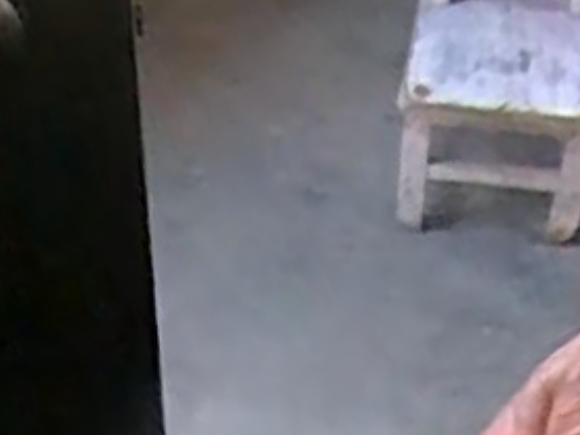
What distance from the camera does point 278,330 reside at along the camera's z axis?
180.8 cm

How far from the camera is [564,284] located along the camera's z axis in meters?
1.906

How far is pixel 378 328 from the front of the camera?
183.6 cm

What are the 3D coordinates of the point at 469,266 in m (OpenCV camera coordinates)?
(0.263, 0.071, 1.905)

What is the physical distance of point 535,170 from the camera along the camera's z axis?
1.822m

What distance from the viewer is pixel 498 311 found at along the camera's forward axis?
186.4cm

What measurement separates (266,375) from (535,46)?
1.967 ft

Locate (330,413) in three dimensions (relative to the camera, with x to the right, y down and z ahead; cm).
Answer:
(5.2, 26.3, 172.8)

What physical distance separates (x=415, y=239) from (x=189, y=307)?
375 millimetres

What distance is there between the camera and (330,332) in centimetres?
182.2

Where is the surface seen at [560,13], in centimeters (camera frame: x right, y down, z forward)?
(38.9, -29.7, 184.6)

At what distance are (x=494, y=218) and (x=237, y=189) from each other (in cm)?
39.8

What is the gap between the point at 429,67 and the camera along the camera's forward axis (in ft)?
5.848

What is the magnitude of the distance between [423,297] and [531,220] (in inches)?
7.69

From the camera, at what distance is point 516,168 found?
1.827 m

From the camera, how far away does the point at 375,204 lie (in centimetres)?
196.9
